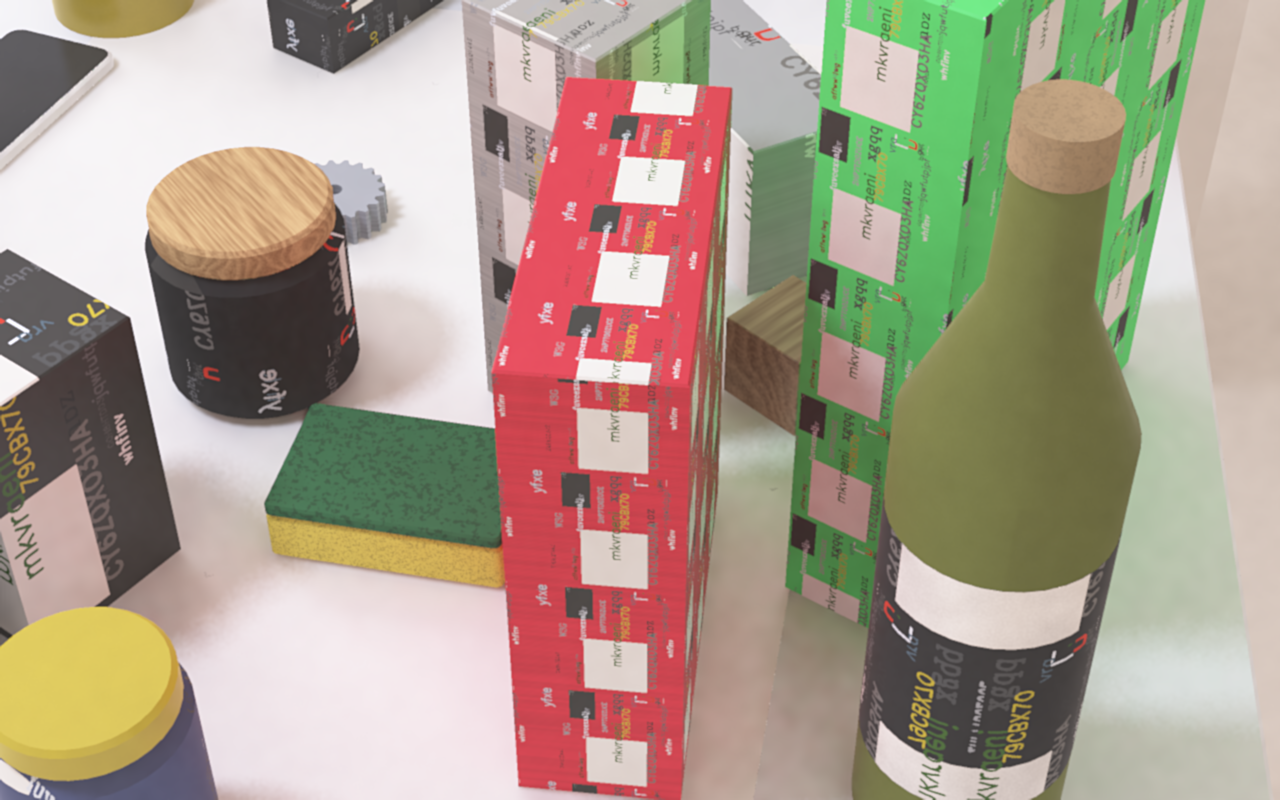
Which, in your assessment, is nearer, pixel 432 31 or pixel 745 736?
pixel 745 736

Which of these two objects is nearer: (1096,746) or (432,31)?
(1096,746)

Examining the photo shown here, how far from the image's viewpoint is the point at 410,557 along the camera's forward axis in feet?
2.698

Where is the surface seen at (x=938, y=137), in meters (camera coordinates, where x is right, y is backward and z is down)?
(0.095, -0.647, -0.084)

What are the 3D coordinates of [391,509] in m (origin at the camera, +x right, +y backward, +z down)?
(-0.100, -0.818, 0.044)

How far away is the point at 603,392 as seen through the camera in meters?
0.615

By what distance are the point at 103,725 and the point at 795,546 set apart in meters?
0.287

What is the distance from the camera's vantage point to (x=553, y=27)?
2.505 feet

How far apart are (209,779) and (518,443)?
0.173 meters

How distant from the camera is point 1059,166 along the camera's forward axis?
21.44 inches

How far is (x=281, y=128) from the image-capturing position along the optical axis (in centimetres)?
106.9

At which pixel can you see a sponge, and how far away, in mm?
(390, 495), 824 mm

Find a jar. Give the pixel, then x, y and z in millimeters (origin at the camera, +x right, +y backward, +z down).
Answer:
(252, 282), at (-162, -848, -49)

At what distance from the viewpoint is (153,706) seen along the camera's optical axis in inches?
25.64

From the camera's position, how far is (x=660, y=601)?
2.214ft

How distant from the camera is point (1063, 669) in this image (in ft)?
2.152

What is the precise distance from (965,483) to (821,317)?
138 mm

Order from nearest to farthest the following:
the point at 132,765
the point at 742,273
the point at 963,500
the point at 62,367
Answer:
1. the point at 963,500
2. the point at 132,765
3. the point at 62,367
4. the point at 742,273

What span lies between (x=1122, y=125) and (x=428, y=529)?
1.192ft
